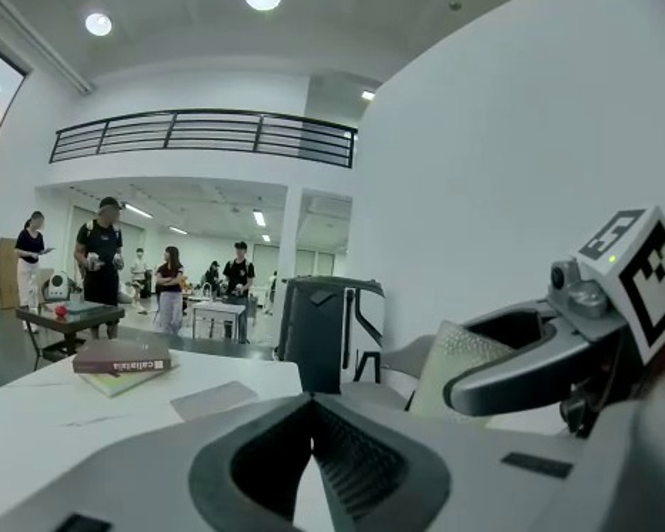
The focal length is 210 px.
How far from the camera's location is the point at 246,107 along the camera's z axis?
316.2 cm

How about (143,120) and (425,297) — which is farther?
(143,120)

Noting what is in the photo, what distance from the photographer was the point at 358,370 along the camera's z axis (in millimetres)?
1238

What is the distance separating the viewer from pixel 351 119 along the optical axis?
4277 mm

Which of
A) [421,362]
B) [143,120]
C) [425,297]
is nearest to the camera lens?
[421,362]

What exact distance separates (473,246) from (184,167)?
3.67 meters

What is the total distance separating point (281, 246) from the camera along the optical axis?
2.91m

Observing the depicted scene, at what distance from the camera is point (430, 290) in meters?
1.30

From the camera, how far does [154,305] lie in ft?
14.26

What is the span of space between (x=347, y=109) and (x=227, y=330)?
5081 mm

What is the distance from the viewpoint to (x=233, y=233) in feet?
17.07

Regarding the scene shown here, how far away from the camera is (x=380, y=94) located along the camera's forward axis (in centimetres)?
249.5

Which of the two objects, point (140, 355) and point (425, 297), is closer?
point (140, 355)

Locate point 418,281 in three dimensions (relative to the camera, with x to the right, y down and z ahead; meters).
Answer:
(0.586, 0.099, 1.429)

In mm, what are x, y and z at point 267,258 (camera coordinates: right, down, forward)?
(-1734, -211, 5626)

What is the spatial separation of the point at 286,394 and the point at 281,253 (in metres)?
2.54

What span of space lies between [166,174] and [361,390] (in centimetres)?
378.4

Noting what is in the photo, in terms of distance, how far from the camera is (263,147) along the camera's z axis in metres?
3.10

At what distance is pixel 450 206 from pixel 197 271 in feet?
18.00

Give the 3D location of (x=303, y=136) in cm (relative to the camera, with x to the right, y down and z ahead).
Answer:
(-43.0, -210.7, 323.6)

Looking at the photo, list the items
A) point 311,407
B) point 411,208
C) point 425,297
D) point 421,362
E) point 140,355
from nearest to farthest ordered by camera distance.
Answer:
1. point 311,407
2. point 140,355
3. point 421,362
4. point 425,297
5. point 411,208

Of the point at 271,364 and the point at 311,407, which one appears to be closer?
the point at 311,407

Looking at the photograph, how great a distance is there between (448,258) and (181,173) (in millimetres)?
3562
